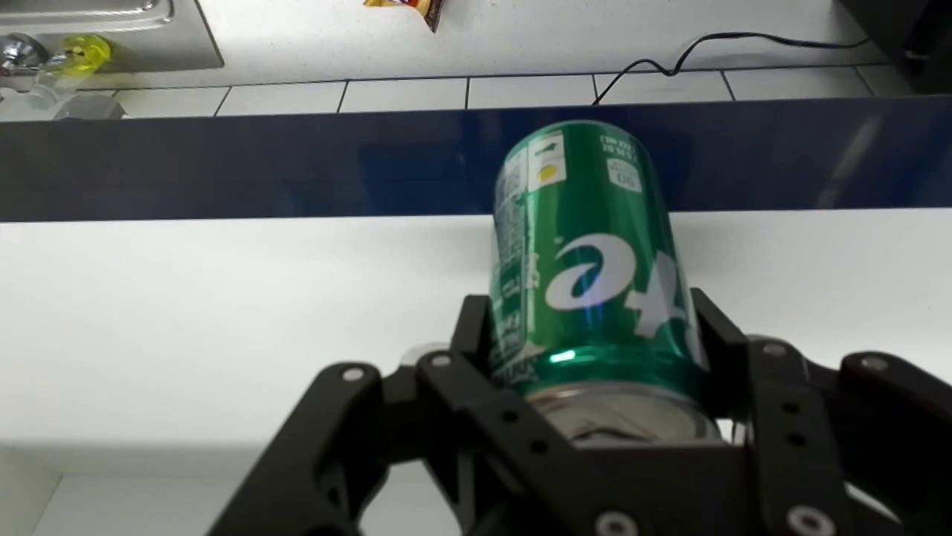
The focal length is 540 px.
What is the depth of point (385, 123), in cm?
26.3
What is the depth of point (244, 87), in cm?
92.3
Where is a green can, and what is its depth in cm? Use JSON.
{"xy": [596, 347], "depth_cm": 12.3}
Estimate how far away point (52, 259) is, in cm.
24.6
